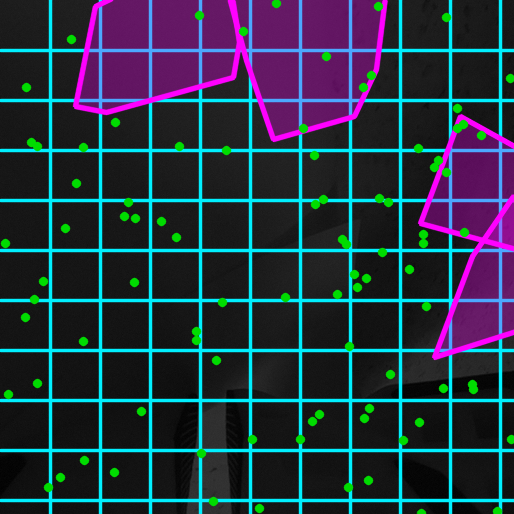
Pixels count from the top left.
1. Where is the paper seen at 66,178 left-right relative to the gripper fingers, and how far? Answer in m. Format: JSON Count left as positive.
{"left_m": 0.019}
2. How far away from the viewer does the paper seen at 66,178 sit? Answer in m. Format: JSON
{"result_m": 0.059}
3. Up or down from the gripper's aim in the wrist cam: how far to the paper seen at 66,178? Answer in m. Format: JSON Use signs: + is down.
{"down_m": -0.054}
